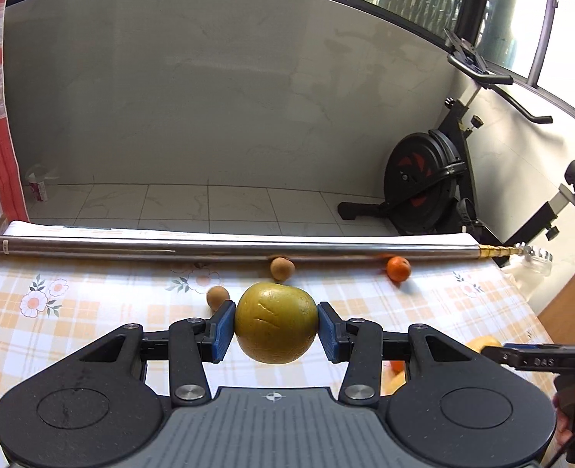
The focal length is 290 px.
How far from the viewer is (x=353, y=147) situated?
1402mm

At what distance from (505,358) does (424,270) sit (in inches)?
8.68

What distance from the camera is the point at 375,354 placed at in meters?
0.078

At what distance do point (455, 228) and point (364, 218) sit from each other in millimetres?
536

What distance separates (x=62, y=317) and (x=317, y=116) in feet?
4.149

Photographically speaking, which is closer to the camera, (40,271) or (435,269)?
(40,271)

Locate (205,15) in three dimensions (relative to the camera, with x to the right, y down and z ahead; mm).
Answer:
(-304, -852, 847)

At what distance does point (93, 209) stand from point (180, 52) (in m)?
0.753

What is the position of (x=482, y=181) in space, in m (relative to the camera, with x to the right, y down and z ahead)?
(0.922, -0.251, 1.116)

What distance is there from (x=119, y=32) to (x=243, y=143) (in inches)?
30.24

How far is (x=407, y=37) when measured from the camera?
1.055 meters

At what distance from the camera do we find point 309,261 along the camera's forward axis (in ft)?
1.232

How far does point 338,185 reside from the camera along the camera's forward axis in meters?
1.535

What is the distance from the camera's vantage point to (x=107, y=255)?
0.956 feet

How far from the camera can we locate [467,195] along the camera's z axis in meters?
0.956

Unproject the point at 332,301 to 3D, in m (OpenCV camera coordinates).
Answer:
(0.055, 0.081, 0.341)

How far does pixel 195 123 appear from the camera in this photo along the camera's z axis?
1.142 metres

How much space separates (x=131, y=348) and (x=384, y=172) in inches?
64.34

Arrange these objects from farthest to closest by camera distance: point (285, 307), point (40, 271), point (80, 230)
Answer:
point (80, 230) > point (40, 271) > point (285, 307)

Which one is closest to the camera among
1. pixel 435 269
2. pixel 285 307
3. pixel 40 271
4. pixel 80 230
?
pixel 285 307

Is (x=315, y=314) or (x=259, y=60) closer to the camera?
(x=315, y=314)

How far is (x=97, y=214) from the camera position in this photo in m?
1.027

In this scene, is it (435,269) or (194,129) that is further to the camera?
(194,129)
